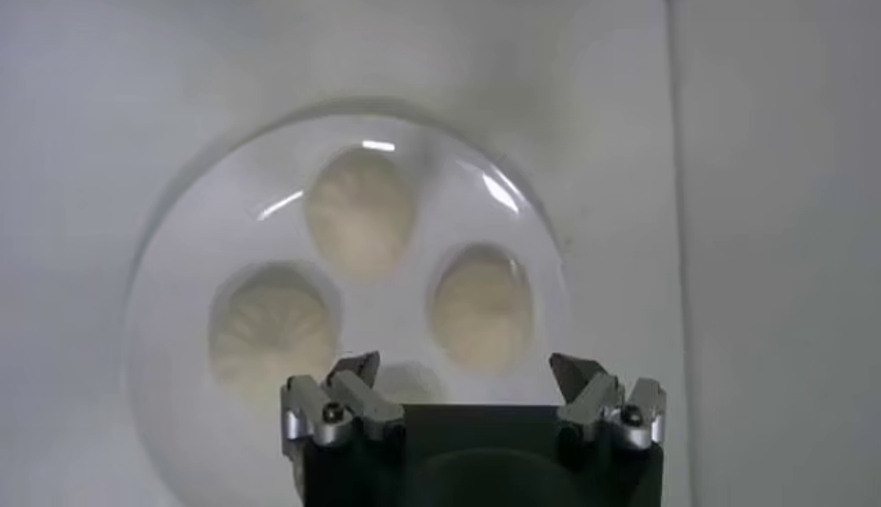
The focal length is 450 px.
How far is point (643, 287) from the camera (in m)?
0.399
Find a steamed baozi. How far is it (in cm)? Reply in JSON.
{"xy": [359, 215], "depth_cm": 33.2}
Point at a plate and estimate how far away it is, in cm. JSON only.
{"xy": [179, 234], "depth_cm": 29.4}
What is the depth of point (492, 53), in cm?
36.3
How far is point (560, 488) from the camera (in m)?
0.123
